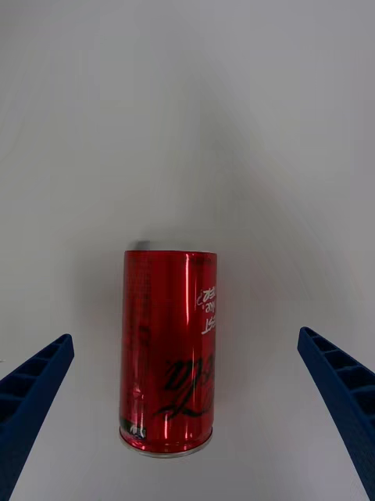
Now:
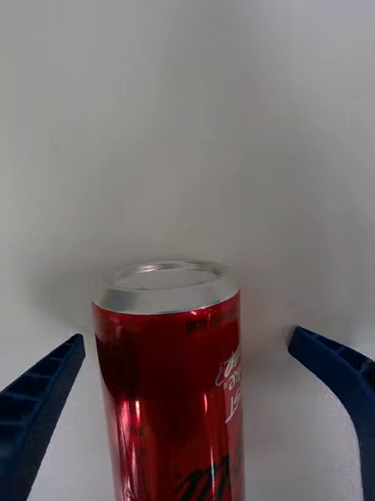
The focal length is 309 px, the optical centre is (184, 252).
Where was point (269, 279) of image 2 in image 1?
[239, 263]
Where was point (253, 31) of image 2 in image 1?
[236, 116]
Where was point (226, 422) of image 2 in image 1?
[202, 334]
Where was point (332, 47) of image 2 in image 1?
[280, 127]
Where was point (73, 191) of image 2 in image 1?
[116, 199]
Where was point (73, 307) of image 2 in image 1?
[103, 278]
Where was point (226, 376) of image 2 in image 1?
[204, 301]
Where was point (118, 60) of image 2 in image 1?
[156, 125]
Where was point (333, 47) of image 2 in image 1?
[280, 127]
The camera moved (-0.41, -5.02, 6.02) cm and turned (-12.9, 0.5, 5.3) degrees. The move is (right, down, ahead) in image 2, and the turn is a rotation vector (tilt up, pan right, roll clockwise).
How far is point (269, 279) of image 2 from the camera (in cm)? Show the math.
Same point in image 1: (239, 263)
Lens distortion: small
With the camera's turn undone = (239, 263) rotated by (12.9, -0.5, -5.3) degrees = (235, 188)
Parallax in y = 188 − 279 = -91 px
Pixels from centre = 188 − 252 = -64 px
Depth = (focal length × move down − pixels from centre × move ahead) / parallax = (309 × (-5.02) − (-64) × 6.02) / (-91) = (-1551.18 − (-385.28)) / (-91) = -1165.9 / (-91) = 12.8 cm
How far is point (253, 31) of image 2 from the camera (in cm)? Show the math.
Same point in image 1: (236, 116)
Lens distortion: too large to triangulate
Depth ≈ 11.3 cm
